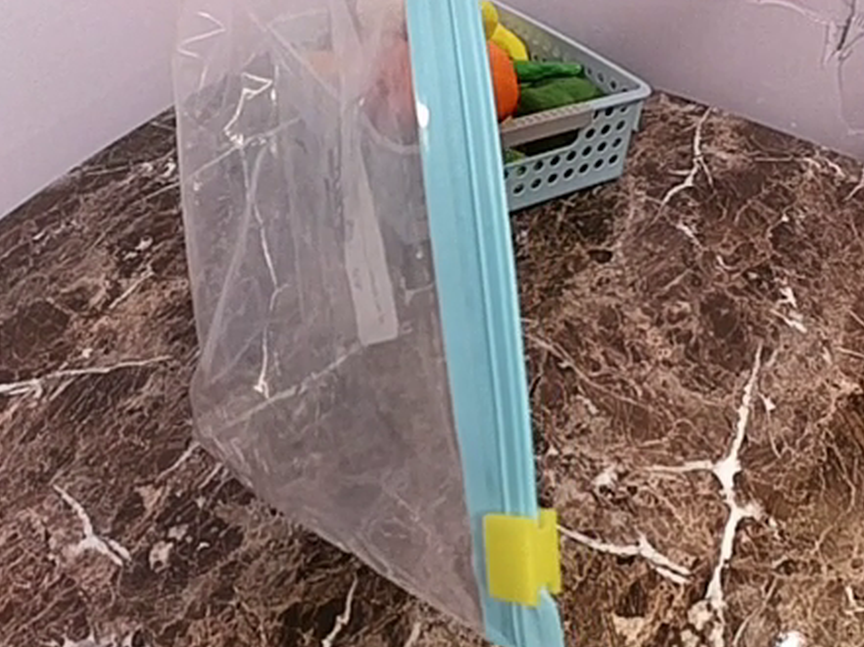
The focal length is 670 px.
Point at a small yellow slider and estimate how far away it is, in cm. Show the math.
Pixel: (522, 555)
Edges: (487, 560), (559, 556)
Apparent size = sqrt((559 - 487)^2 + (560 - 556)^2) = 72 px
Real size ≈ 1.1 cm
Depth = focal length * real size / apparent size = 670 * 1.1 / 72 = 10.2 cm
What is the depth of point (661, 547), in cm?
30.0
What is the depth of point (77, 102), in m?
0.56
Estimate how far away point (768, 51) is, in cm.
61.1
